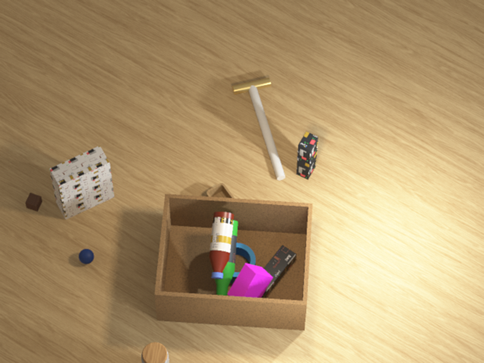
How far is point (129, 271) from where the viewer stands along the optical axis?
4682mm

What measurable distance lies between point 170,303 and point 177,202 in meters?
0.290

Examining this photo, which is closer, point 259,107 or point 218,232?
point 218,232

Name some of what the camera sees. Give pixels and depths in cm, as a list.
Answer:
- ball (86,256): 465.9 cm
- cube (33,202): 474.5 cm

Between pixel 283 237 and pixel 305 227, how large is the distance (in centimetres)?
7.4

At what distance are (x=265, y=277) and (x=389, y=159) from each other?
0.577 metres

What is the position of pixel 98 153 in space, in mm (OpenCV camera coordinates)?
(-390, -77, 4630)

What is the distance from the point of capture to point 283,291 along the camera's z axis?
4.652 metres

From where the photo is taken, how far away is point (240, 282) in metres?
4.528

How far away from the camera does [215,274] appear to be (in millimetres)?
4519

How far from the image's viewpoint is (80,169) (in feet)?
15.108

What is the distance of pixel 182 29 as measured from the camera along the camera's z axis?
505.9 cm

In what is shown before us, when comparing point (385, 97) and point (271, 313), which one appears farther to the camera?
point (385, 97)

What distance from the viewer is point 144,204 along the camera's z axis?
4.781 meters

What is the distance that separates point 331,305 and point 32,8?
130.2 centimetres

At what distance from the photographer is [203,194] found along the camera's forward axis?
4.796 m

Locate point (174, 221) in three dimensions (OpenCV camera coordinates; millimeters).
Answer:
(-188, 110, 4722)
